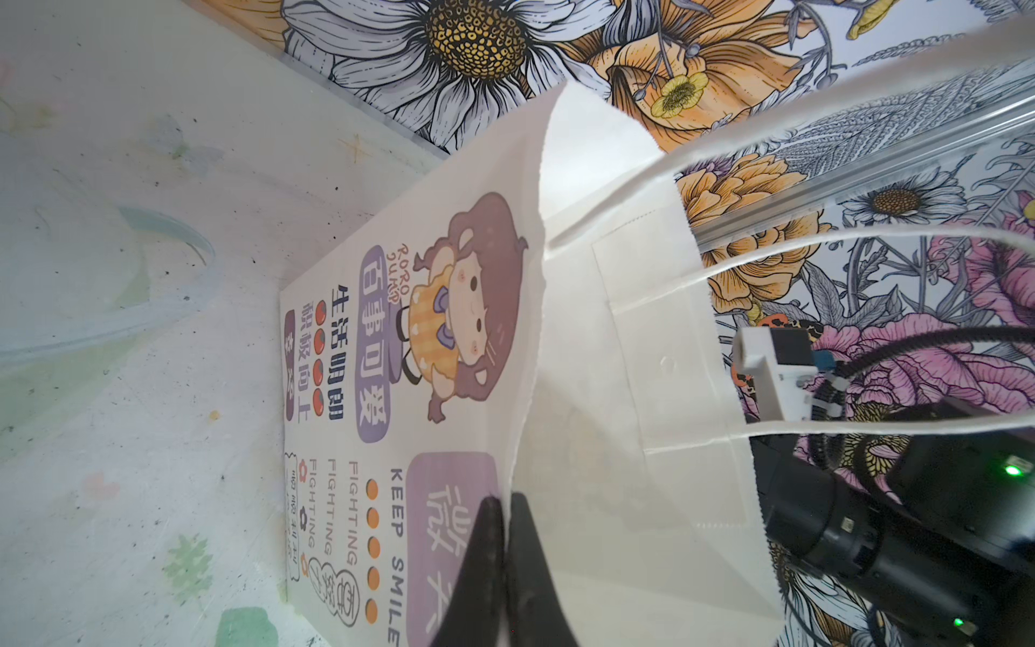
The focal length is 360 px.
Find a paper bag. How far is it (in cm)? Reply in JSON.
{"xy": [469, 373], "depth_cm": 11.6}
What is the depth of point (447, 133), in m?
0.482
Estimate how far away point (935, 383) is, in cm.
50.5
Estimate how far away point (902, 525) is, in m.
0.221
